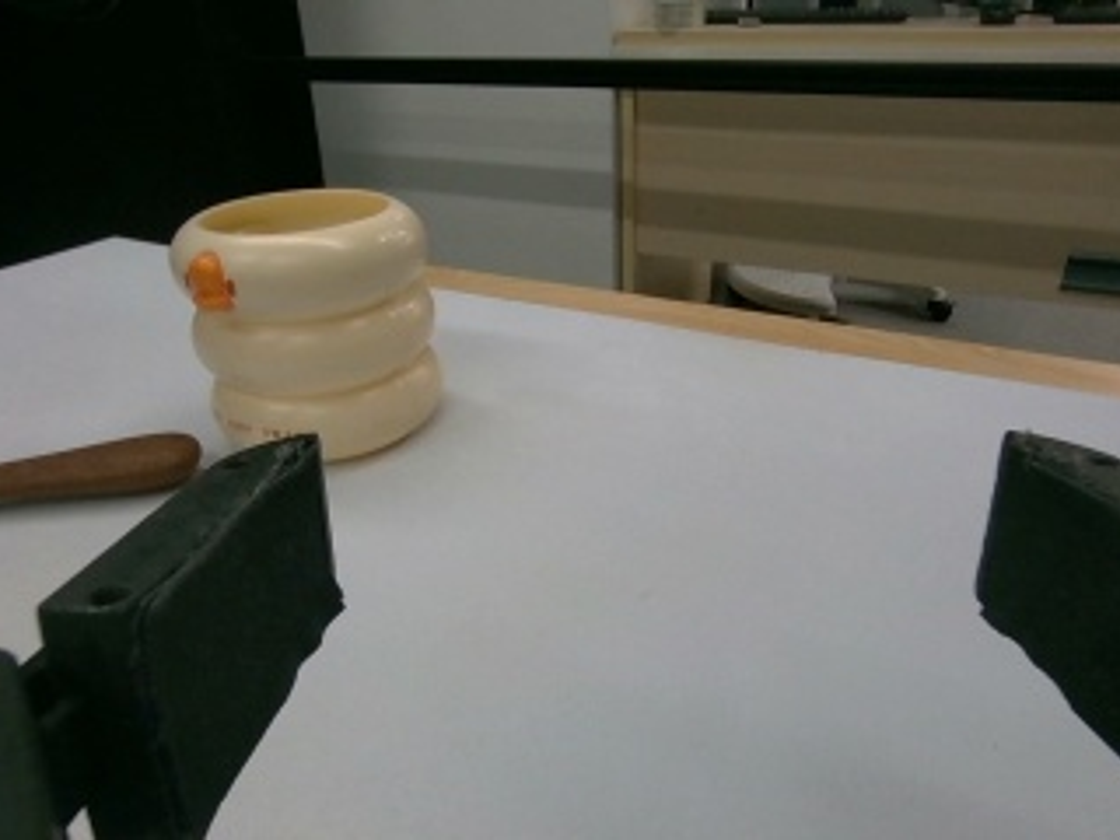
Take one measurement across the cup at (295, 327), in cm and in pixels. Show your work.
Real size ~ 9.7 cm
Edge pixels: (192, 339), (432, 312)
Apparent size = sqrt((432 - 192)**2 + (339 - 312)**2) = 242 px
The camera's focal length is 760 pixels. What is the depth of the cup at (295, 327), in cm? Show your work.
Depth = focal length * real size / apparent size = 760 * 9.7 / 242 = 30.5 cm
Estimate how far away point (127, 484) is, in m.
0.301
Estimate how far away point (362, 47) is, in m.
1.631
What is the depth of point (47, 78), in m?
1.049
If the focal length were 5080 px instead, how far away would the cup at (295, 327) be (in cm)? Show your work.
Depth = focal length * real size / apparent size = 5080 * 9.7 / 242 = 203.6 cm
